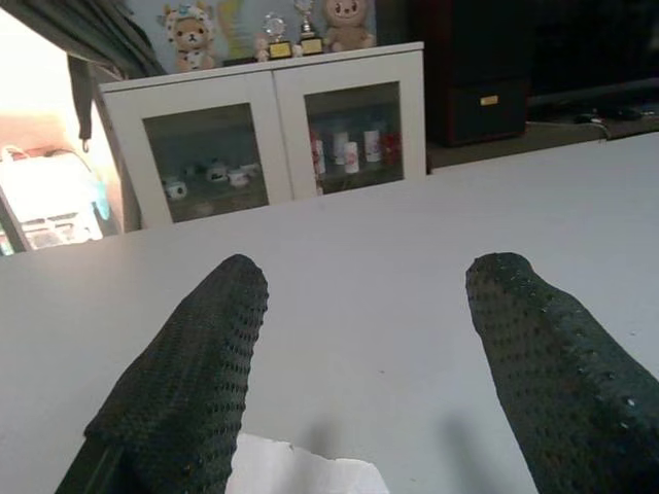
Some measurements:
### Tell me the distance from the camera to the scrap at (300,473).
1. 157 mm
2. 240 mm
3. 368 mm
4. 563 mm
1

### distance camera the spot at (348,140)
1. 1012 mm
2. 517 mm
1

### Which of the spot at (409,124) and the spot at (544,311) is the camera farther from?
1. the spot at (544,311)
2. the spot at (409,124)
2

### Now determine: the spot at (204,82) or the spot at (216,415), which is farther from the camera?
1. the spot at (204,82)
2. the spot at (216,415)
1

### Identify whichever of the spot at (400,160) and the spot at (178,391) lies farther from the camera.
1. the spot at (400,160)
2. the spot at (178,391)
1

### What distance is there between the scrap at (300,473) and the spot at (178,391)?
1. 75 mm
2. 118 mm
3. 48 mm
2

